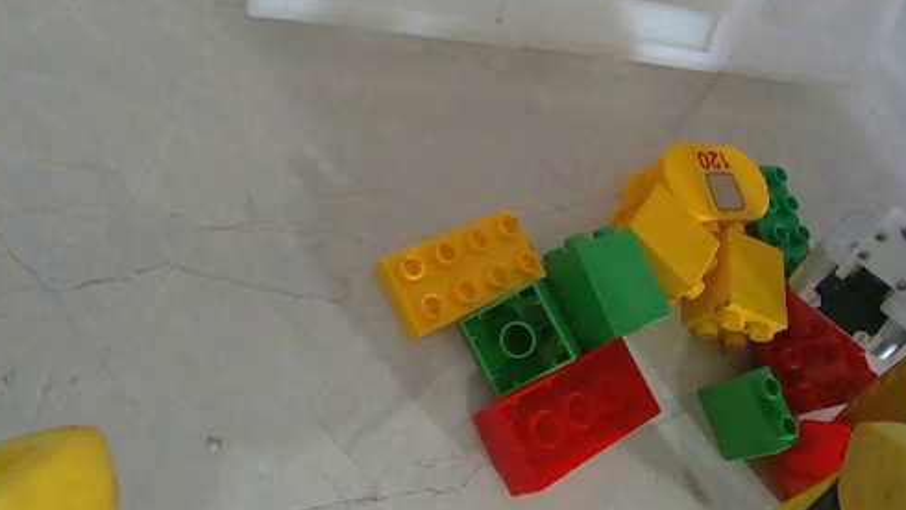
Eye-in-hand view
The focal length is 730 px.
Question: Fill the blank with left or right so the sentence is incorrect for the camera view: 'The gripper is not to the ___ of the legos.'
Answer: left

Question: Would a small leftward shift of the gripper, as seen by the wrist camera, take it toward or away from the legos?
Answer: away from

